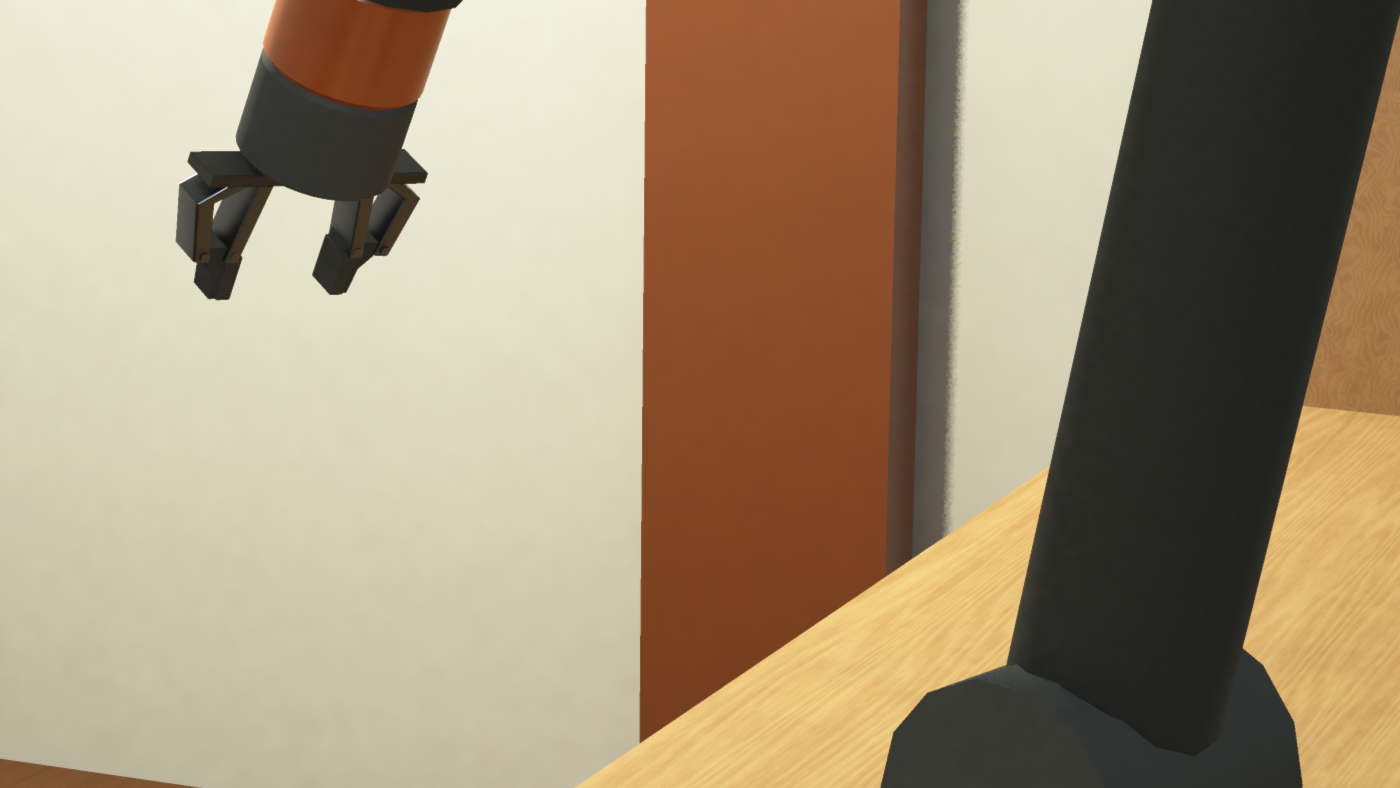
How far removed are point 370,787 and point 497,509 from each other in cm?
42.0

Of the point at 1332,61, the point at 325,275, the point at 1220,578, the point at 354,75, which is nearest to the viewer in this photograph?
the point at 1332,61

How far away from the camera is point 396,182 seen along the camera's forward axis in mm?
1408

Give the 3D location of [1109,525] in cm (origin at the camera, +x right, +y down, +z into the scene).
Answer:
(13.6, 4.4, 107.6)

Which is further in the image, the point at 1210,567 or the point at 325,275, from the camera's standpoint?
the point at 325,275

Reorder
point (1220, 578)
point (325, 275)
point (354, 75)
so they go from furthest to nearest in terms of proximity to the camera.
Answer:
point (325, 275) > point (354, 75) > point (1220, 578)

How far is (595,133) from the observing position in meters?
3.798

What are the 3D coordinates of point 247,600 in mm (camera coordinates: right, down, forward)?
(-573, 262, 4094)

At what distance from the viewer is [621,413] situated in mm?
3860

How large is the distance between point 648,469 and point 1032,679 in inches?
105.24

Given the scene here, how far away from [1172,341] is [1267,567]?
37.99 inches

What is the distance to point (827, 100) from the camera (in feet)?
11.764

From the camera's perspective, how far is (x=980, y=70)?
3.621 meters

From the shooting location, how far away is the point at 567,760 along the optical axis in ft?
13.063

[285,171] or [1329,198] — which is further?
[285,171]

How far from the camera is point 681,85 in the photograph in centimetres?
365.6

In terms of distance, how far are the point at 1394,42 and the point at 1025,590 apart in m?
1.323

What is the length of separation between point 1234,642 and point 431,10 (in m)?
0.437

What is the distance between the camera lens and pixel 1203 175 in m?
1.031

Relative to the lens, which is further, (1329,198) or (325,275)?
(325,275)

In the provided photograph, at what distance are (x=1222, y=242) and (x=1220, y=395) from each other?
0.172ft

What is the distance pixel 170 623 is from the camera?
4.140 m

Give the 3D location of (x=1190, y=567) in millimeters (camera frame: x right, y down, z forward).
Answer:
(163, 58, 1075)
